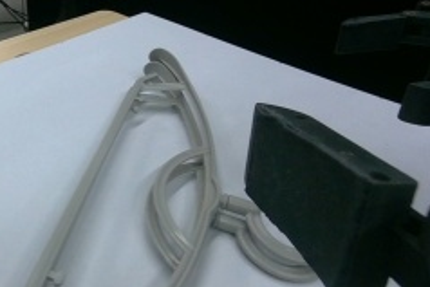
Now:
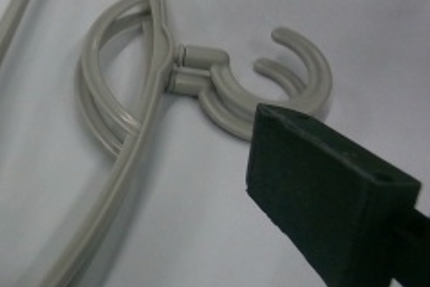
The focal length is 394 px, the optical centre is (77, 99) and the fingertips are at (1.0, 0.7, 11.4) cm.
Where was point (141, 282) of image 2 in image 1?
out of view
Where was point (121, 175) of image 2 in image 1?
[179, 280]
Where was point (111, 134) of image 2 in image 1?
[170, 250]
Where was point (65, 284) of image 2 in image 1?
out of view
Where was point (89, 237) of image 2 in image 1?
out of view
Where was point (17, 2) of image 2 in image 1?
[109, 137]
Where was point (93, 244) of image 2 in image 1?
out of view
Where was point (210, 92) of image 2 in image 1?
[245, 233]
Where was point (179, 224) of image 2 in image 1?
out of view
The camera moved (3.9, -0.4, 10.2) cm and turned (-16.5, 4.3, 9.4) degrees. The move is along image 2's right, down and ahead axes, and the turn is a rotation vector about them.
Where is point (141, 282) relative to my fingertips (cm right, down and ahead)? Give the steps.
Same point in image 1: out of view, so can't triangulate
Depth ≈ 17.0 cm
Right of the camera = (x − centre x) × depth ÷ focal length = (141 − 77) × 17.0 ÷ 394 = 2.8 cm
Down from the camera = (y − centre y) × depth ÷ focal length = (282 − 99) × 17.0 ÷ 394 = 7.9 cm
From the fingertips = (right, down, depth) − fingertips = (2.8, 7.9, 17.0) − (1.0, 0.7, 11.4) = (1.8, 7.2, 5.6) cm
Between the fingers? no
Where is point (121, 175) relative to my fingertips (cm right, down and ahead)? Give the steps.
Same point in image 1: (179, 280)
Lens distortion: small, but the parallax is too slight for a reliable depth
Depth ≈ 19.3 cm
Right of the camera = (x − centre x) × depth ÷ focal length = (121 − 77) × 19.3 ÷ 394 = 2.2 cm
Down from the camera = (y − centre y) × depth ÷ focal length = (175 − 99) × 19.3 ÷ 394 = 3.7 cm
From the fingertips = (right, down, depth) − fingertips = (2.2, 3.7, 19.3) − (1.0, 0.7, 11.4) = (1.2, 3.0, 7.9) cm
Between the fingers? no
